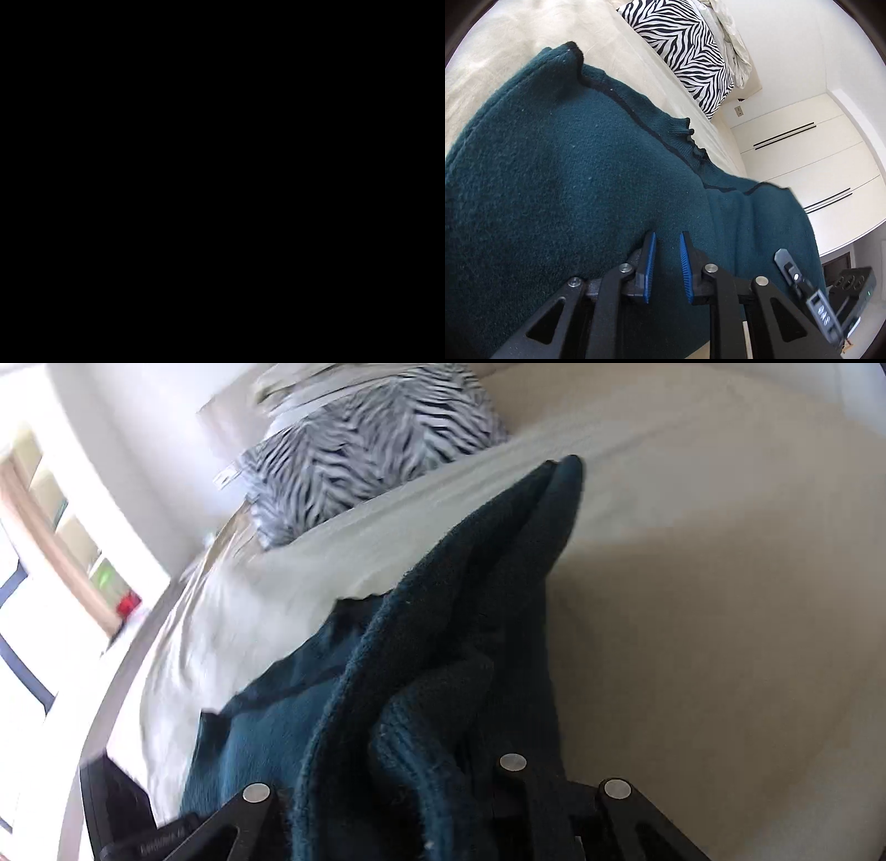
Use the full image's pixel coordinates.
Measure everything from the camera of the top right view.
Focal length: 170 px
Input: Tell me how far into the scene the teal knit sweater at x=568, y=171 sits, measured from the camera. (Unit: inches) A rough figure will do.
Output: 3 in
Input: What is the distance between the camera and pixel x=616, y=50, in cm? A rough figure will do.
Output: 19 cm
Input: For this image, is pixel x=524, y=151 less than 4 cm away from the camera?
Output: no
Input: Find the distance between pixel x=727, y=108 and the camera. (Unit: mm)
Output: 1984 mm
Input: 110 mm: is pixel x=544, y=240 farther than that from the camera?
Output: no
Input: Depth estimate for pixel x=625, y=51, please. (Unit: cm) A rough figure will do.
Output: 21 cm
